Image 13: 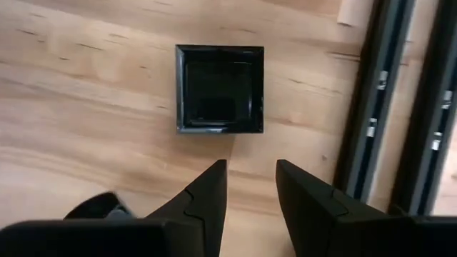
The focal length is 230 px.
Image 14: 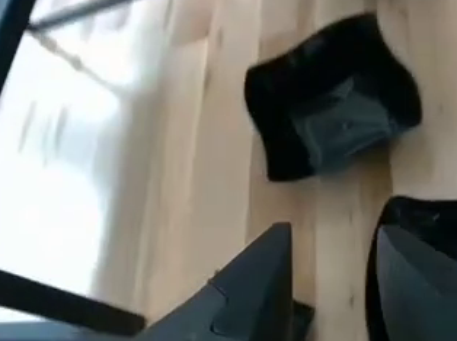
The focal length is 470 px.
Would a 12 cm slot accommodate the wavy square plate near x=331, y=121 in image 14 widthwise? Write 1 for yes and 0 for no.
1
